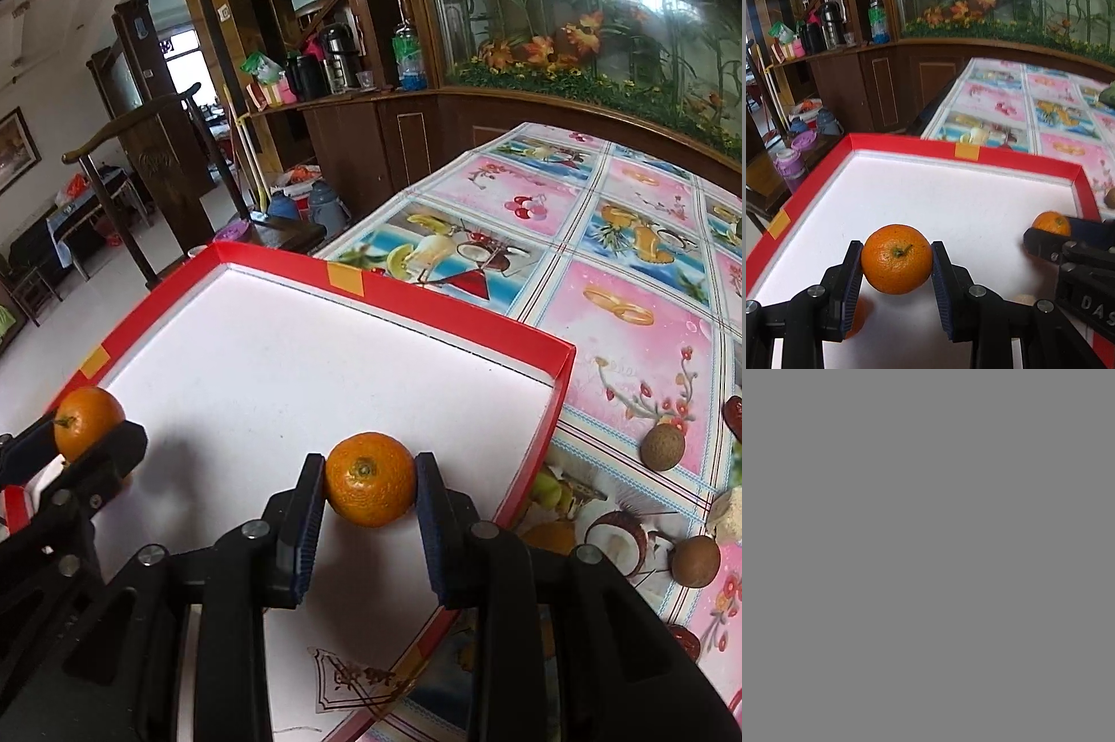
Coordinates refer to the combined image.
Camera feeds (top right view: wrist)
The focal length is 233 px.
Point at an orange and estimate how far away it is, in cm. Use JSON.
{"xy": [896, 257], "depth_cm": 10.1}
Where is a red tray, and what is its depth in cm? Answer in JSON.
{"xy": [1083, 182], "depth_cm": 17.0}
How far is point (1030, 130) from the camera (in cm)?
30.3
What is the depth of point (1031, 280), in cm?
13.7
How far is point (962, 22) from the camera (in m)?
1.059
